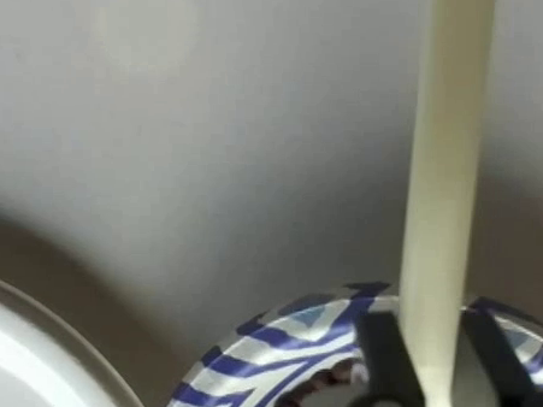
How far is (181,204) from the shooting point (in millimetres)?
276

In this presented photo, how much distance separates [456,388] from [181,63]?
0.147 metres

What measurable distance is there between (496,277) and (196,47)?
0.369 ft

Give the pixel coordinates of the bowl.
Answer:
(241, 372)

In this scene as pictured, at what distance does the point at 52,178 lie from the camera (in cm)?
28.5

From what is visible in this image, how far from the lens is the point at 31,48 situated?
0.926 feet

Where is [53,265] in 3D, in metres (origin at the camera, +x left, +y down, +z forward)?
(0.071, 0.020, 0.287)

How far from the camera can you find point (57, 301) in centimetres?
28.8

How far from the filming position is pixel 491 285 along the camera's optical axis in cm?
25.8

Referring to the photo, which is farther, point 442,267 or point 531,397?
point 442,267

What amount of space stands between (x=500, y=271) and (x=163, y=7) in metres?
0.128

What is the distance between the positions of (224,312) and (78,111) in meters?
0.078

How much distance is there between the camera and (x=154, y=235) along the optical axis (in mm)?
279

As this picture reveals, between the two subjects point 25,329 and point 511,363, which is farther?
point 25,329

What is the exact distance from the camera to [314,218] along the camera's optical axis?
26.7cm

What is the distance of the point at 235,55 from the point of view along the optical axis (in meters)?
0.269

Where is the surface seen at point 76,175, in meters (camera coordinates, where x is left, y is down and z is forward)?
(0.062, -0.009, 0.283)

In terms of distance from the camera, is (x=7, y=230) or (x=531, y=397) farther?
(x=7, y=230)
